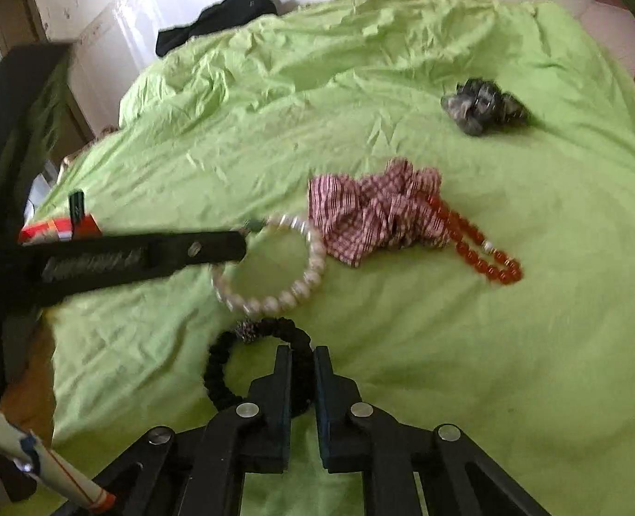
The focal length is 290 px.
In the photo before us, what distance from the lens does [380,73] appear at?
0.34 meters

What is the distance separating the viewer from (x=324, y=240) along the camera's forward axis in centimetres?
16.7

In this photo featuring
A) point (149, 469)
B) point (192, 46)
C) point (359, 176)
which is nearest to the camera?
point (149, 469)

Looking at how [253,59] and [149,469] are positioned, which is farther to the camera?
[253,59]

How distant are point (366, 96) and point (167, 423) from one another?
40.4 centimetres

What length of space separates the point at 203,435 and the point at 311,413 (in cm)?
5.9

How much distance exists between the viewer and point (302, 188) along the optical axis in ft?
0.73

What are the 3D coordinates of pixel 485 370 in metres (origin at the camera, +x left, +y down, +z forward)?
(-0.075, 0.048, 0.103)

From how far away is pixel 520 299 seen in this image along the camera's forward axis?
0.401 feet

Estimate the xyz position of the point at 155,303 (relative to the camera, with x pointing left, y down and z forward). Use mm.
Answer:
(110, 30, 169)

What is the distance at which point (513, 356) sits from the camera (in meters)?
0.10

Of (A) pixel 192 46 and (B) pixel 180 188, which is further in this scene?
(A) pixel 192 46

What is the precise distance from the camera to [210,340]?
5.52 inches

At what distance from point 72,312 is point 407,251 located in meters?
0.28

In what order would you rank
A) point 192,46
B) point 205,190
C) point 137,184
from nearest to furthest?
point 205,190 < point 137,184 < point 192,46

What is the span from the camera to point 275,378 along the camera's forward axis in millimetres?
90

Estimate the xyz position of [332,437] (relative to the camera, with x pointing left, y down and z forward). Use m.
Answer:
(-0.005, 0.047, 0.065)

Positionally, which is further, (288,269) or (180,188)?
(180,188)

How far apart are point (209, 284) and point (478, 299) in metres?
0.16

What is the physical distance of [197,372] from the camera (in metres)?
0.13

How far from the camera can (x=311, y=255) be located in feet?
0.53

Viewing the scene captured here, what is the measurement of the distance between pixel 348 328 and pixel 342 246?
0.05m

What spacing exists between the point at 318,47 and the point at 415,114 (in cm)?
19.4
